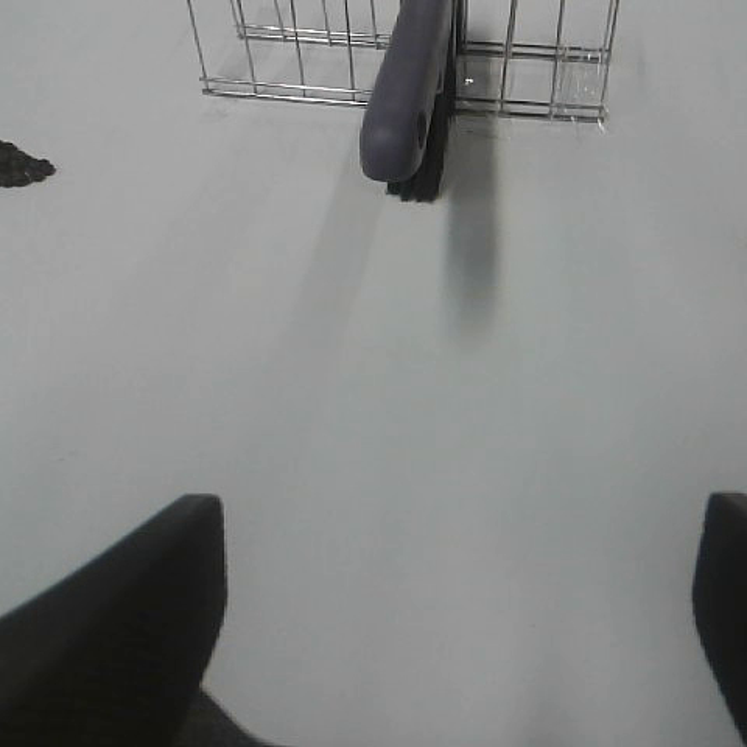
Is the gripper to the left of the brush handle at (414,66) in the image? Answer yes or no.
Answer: No.
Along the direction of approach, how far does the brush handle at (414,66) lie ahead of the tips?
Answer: 29.1 centimeters.
